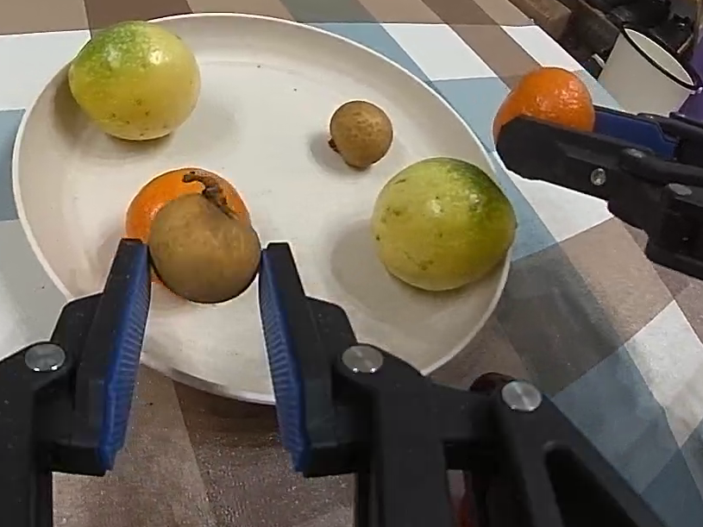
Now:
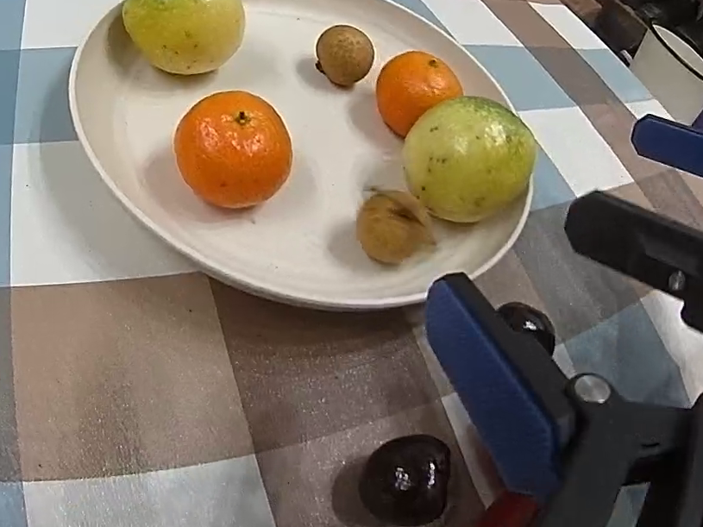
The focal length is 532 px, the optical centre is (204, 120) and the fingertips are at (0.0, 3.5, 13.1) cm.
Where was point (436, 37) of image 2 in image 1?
[404, 81]
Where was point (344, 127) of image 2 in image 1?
[309, 188]
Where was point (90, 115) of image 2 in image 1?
[34, 193]
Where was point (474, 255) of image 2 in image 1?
[453, 329]
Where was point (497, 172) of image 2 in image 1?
[472, 237]
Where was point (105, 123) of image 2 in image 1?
[53, 201]
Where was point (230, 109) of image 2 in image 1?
[180, 187]
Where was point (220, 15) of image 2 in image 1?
[171, 78]
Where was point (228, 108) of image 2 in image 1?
[177, 187]
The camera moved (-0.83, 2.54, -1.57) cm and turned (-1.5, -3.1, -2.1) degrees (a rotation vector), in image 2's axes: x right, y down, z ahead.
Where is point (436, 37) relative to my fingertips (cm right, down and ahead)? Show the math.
Same point in image 1: (404, 81)
Lens distortion: too large to triangulate
Depth by eye ≈ 30.8 cm
Right of the camera ≈ 14.5 cm
Down from the camera ≈ -5.2 cm
From the fingertips = (right, down, depth) - fingertips = (14.5, -5.2, 30.8) - (0.0, 3.5, 13.1) = (14.5, -8.7, 17.7) cm
Between the fingers? no
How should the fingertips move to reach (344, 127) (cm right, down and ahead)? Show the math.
Same point in image 1: (309, 188)
Lens distortion: small
With the camera's turn undone = (309, 188) rotated by (1.5, 3.1, 2.1) degrees = (337, 179)
Shift in y = 179 - 127 = 52 px
Pixels from centre = 179 - 120 = 59 px
Depth = (focal length × move down - pixels from centre × move ahead) / shift = (532 × 2.54 - 59 × (-1.57)) / 52 = (1351.28 - (-92.63)) / 52 = 1443.91 / 52 = 27.8 cm
Right of the camera ≈ 7.5 cm
Down from the camera ≈ 0.4 cm
From the fingertips = (right, down, depth) - fingertips = (7.5, 0.4, 27.8) - (0.0, 3.5, 13.1) = (7.5, -3.1, 14.7) cm
Between the fingers? no
